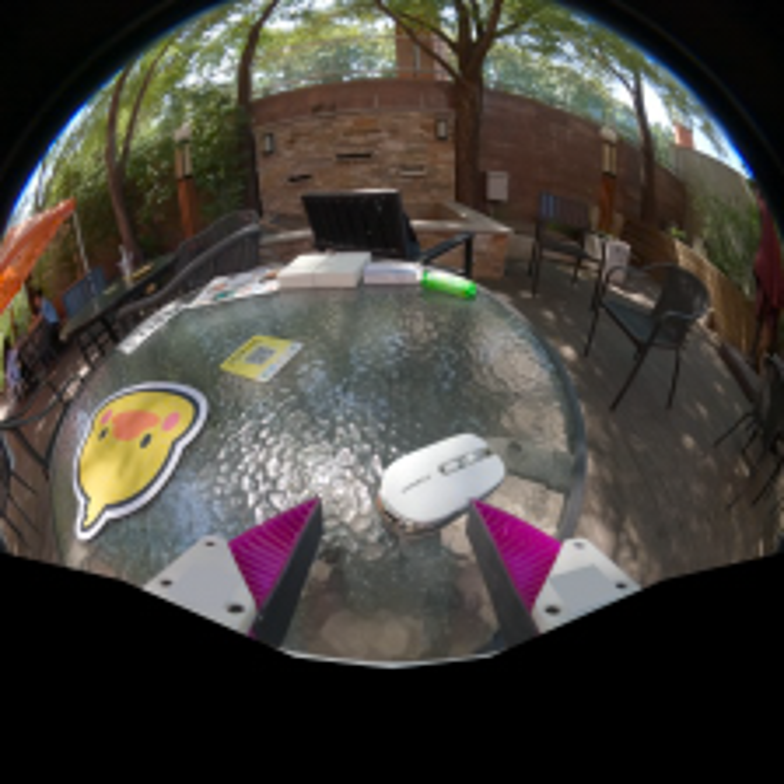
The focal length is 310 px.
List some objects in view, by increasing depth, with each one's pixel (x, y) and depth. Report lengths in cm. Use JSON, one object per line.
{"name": "white box", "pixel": [582, 579], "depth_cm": 7.0}
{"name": "white computer mouse", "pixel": [428, 488], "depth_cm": 20.4}
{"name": "green bottle", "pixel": [435, 281], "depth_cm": 48.6}
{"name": "white box", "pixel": [334, 271], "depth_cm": 50.7}
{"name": "white box", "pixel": [299, 274], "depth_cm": 50.8}
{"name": "white box", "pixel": [376, 271], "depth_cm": 51.6}
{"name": "black metal chair", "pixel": [232, 243], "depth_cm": 75.3}
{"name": "black metal chair", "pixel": [372, 222], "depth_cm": 92.2}
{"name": "black metal chair", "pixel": [565, 222], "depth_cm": 209.2}

